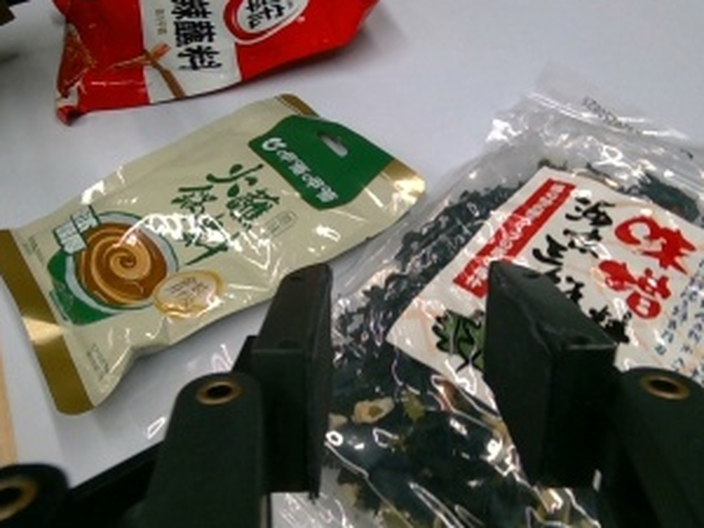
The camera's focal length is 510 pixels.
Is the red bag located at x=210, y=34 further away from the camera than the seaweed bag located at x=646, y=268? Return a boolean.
True
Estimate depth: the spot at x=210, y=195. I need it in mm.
Around 256mm
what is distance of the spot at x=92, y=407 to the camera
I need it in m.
Around 0.200m
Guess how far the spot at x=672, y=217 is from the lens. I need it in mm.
Around 209mm
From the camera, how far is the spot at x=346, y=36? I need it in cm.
Around 31.3cm
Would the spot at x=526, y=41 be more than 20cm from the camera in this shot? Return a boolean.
True
